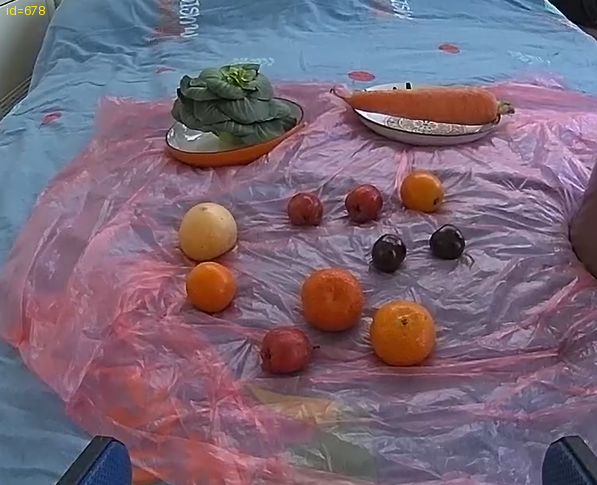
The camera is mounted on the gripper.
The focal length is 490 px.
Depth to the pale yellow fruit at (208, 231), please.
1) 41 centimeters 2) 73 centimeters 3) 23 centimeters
1
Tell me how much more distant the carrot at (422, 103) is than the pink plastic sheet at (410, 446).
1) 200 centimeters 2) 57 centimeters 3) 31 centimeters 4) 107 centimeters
3
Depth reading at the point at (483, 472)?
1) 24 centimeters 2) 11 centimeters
1
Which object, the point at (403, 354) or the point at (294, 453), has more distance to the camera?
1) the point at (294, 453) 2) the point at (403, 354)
2
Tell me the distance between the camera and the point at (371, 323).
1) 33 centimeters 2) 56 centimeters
1
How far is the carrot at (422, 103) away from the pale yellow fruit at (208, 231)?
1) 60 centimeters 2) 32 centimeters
2
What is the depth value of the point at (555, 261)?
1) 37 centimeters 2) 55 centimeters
1
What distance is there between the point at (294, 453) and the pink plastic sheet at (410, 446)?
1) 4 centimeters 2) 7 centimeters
2
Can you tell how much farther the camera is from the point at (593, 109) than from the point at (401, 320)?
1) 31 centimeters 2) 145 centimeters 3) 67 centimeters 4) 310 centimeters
1
